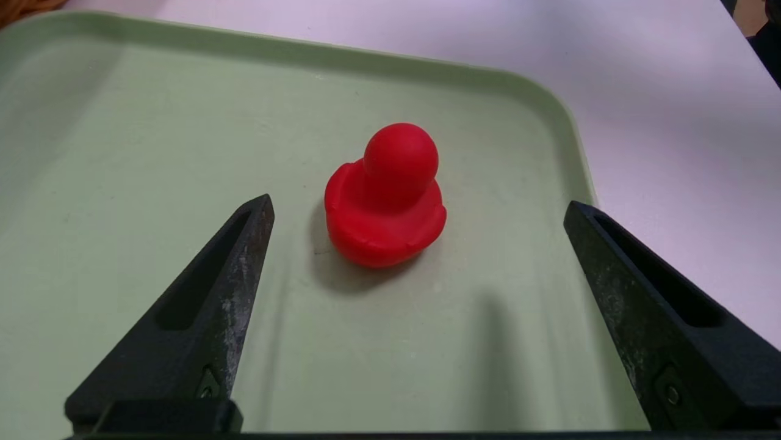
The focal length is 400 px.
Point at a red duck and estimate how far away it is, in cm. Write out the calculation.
Pixel: (385, 214)
Edges: (374, 135), (393, 266)
Size in the image = √((393 - 374)² + (266 - 135)²) = 132 px
Real size ≈ 4.6 cm
Depth = focal length · real size / size in the image = 400 · 4.6 / 132 = 13.9 cm
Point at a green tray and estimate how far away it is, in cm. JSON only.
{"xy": [153, 153], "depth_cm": 16.6}
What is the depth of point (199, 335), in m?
0.07
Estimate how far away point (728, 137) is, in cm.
22.5
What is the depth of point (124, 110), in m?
0.18
